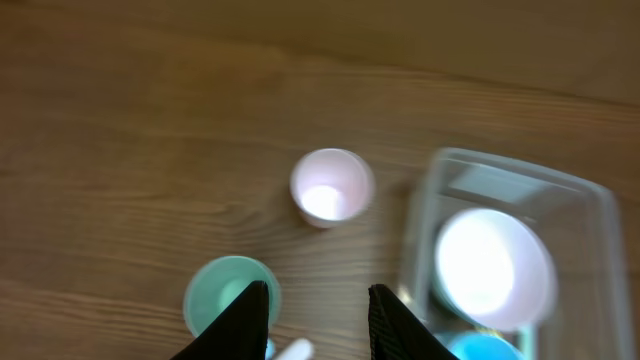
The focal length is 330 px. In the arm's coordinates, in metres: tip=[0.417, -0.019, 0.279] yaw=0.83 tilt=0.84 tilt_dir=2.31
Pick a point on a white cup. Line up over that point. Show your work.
White cup: at (332, 176)
Spot straight below the gripper: (294, 306)
Offset right in the image ≈ 0.036 m
Offset up in the image ≈ 0.135 m
Image right, in the arm's axes = (cos(yaw), sin(yaw)) = (cos(0.83), sin(0.83)) = (0.675, 0.738)
Image up, in the arm's axes = (-sin(yaw), cos(yaw)) = (-0.738, 0.675)
Move = offset right * image right + offset up * image up = 0.036 * (0.675, 0.738) + 0.135 * (-0.738, 0.675) = (-0.075, 0.118) m
Goal = tip + move = (0.417, -0.019) + (-0.075, 0.118) = (0.342, 0.099) m
Length of the move = sqrt((-0.075)^2 + 0.118^2) = 0.140 m
Lined up already (within 0.02 m)? 0.140 >= 0.02, so no
